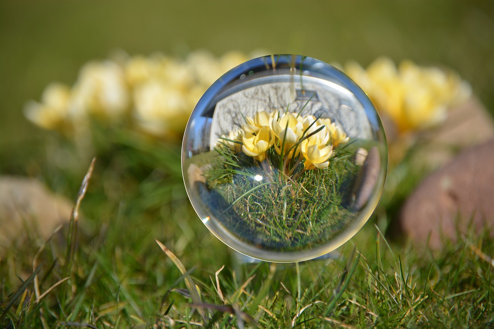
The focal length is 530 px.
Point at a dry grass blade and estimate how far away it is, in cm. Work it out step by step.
Location: (75, 220)
Endpoints: (63, 276), (94, 157)
Apparent size = √((94 − 63)² + (276 − 157)²) = 123 px
True size ≈ 5.0 cm
Distance = focal length × true size ÷ apparent size = 530 × 5.0 ÷ 123 = 21.5 cm
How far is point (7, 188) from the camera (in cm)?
29.0
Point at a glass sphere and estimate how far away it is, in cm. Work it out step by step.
Location: (284, 158)
Endpoints: (278, 260), (291, 54)
Apparent size = √((291 − 278)² + (260 − 54)²) = 206 px
True size ≈ 7.8 cm
Distance = focal length × true size ÷ apparent size = 530 × 7.8 ÷ 206 = 20.1 cm
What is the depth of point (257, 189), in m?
0.198
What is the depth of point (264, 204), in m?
0.201
